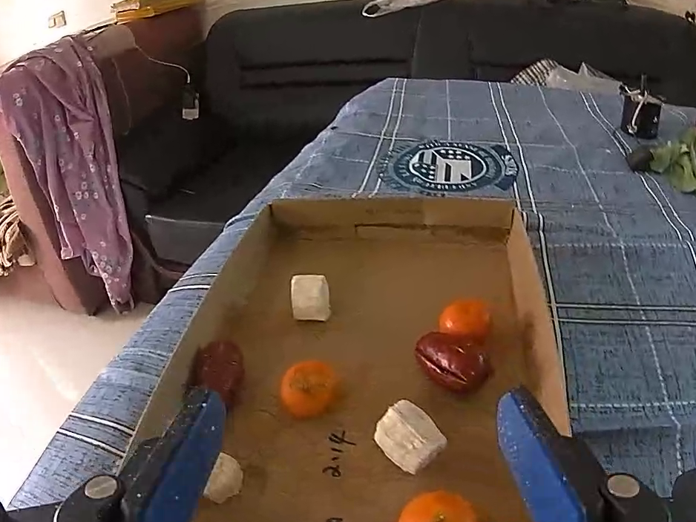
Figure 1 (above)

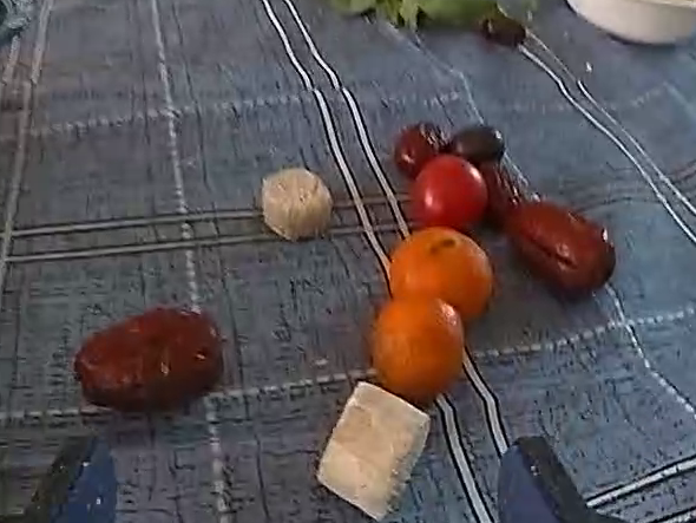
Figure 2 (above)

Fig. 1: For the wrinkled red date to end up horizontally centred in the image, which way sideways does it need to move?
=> Left
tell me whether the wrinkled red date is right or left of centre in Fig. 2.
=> Left
